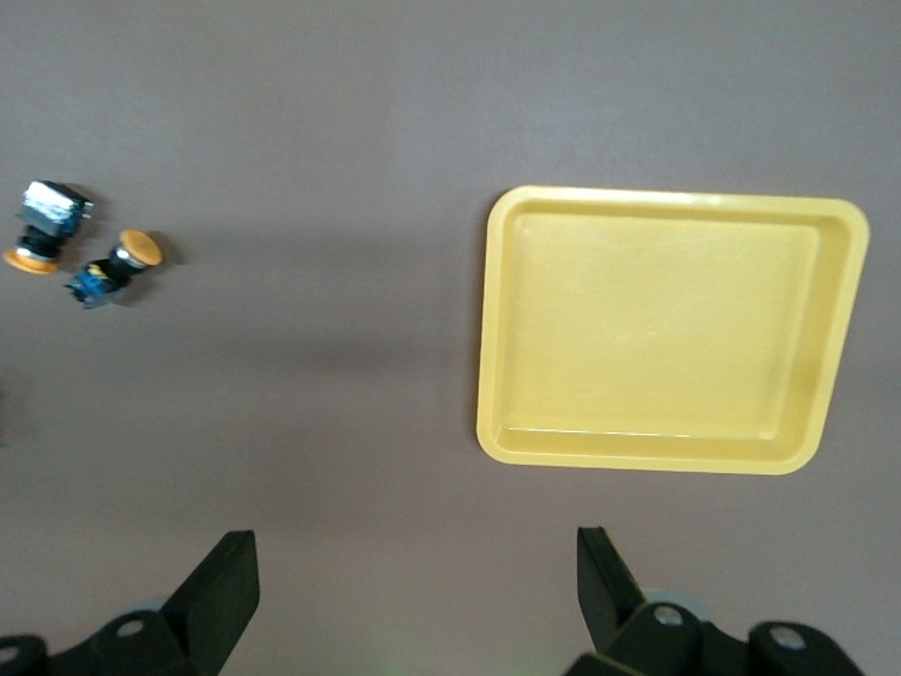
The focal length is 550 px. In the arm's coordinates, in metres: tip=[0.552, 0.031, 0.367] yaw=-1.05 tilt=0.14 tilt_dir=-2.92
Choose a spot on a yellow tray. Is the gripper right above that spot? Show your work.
Yellow tray: at (665, 330)
Where the gripper would land: (454, 305)
Gap right in the picture ~ 0.203 m
Gap up in the picture ~ -0.026 m
Picture right, in the arm's axes = (cos(yaw), sin(yaw)) = (cos(-1.05), sin(-1.05)) = (0.498, -0.867)
Picture up, in the arm's axes = (-sin(yaw), cos(yaw)) = (0.867, 0.498)
Move = gap right * picture right + gap up * picture up = 0.203 * (0.498, -0.867) + (-0.026) * (0.867, 0.498) = (0.079, -0.189) m
Goal = tip + move = (0.552, 0.031) + (0.079, -0.189) = (0.631, -0.158) m
Length of the move = sqrt(0.079**2 + (-0.189)**2) = 0.205 m
Lined up (within 0.02 m)? 0.205 >= 0.02, so no
